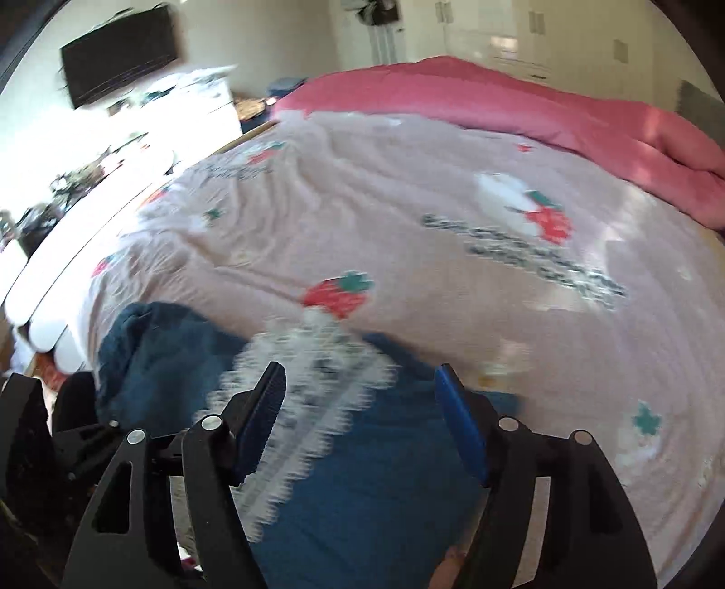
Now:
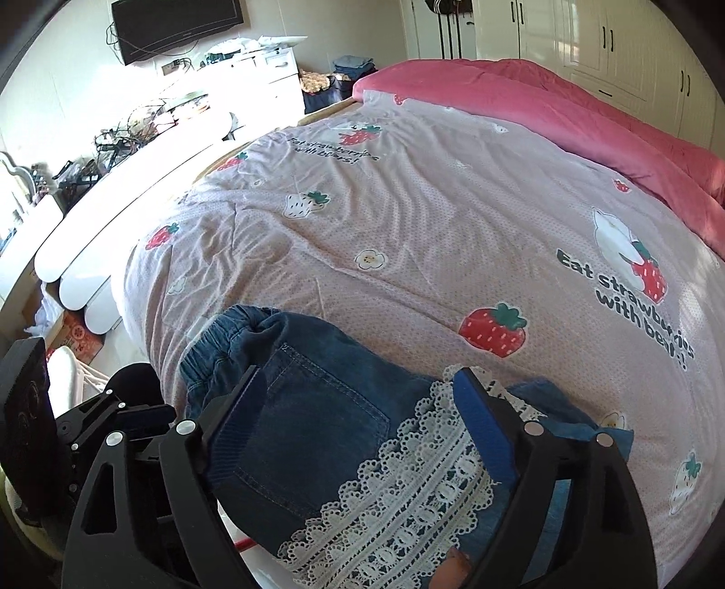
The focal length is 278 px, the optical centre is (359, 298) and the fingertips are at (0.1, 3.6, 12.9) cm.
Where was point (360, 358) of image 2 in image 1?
[202, 332]
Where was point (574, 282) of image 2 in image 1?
[440, 241]
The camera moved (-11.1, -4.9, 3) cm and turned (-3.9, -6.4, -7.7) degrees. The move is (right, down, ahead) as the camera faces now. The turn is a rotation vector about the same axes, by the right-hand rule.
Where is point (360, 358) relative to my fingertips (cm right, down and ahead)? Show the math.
Match in image 1: (202, 332)
Lens distortion: too large to triangulate
Estimated depth ≈ 19.6 cm
Right of the camera = (x - centre x) × depth / focal length = (360 - 359) × 19.6 / 278 = 0.1 cm
Down from the camera = (y - centre y) × depth / focal length = (358 - 298) × 19.6 / 278 = 4.2 cm
Offset = (right, down, depth) - fingertips = (0.1, 4.2, 19.6) - (0.1, 3.6, 12.9) = (0.0, 0.6, 6.7) cm
Between the fingers? no
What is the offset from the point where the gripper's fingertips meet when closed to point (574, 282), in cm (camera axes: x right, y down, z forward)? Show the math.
Match in image 1: (440, 241)
Lens distortion: too large to triangulate
Estimated depth ≈ 23.7 cm
Right of the camera ≈ 23.5 cm
Down from the camera ≈ -1.7 cm
Offset = (right, down, depth) - fingertips = (23.5, -1.7, 23.7) - (0.1, 3.6, 12.9) = (23.4, -5.3, 10.8) cm
Between the fingers? no
